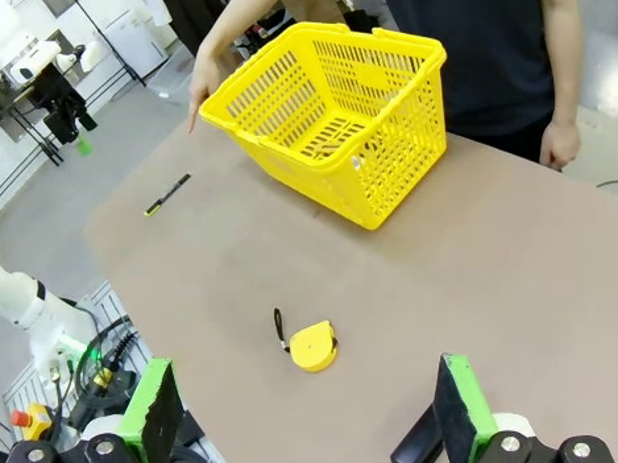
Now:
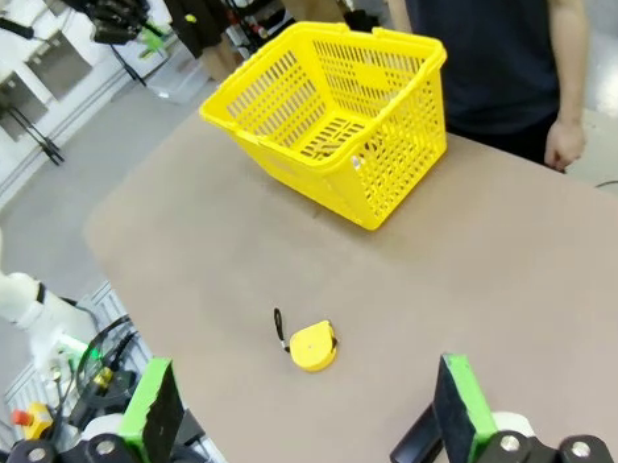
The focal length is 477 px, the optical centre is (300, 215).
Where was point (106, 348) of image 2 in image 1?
[105, 349]
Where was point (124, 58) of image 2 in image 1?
[124, 58]
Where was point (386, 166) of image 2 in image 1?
[386, 166]
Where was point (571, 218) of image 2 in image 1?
[571, 218]
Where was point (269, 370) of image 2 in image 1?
[269, 370]
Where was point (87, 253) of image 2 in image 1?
[87, 254]
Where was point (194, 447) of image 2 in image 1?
[193, 448]
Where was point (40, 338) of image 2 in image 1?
[39, 338]
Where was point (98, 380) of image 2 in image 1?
[97, 381]
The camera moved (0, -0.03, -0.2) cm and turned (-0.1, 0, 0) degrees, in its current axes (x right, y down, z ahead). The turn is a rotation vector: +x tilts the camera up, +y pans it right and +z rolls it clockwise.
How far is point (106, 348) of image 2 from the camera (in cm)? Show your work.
In image 1: (105, 349)
Lens distortion: too large to triangulate
Estimated depth ~ 100.6 cm
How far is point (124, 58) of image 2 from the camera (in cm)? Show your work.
In image 1: (124, 58)
Lens distortion: too large to triangulate
Estimated depth ~ 397.5 cm
